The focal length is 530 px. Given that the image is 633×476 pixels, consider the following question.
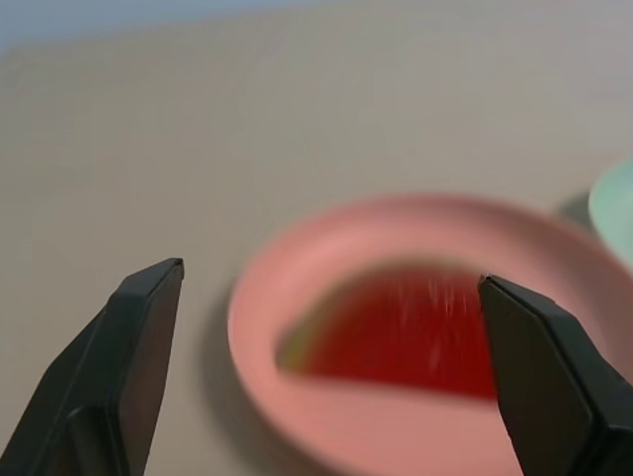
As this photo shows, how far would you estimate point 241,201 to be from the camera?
359 millimetres

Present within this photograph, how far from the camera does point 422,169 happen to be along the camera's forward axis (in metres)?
0.354

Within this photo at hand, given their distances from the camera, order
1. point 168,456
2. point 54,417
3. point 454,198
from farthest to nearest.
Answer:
point 454,198
point 168,456
point 54,417

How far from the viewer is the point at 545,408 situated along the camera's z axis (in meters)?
0.095

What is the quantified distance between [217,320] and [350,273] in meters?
0.075

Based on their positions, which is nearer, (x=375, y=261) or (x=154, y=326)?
(x=154, y=326)

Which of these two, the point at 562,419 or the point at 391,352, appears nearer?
the point at 562,419

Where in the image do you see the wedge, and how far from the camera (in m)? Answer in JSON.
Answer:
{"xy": [417, 342], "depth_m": 0.241}

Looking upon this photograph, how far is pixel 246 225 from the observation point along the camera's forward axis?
33.6 cm

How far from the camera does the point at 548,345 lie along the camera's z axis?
0.315ft

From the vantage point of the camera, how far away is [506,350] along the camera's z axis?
0.367 feet

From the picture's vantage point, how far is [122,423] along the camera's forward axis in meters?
0.080

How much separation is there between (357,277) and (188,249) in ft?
0.365

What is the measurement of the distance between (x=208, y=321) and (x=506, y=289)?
19.1 cm

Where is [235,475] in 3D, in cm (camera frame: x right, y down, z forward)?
(-3.2, 9.5, 20.5)

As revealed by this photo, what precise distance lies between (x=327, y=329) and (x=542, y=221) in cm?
12.3

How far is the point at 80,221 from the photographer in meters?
0.370

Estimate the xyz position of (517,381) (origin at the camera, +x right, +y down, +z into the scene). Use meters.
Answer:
(0.040, 0.029, 0.107)
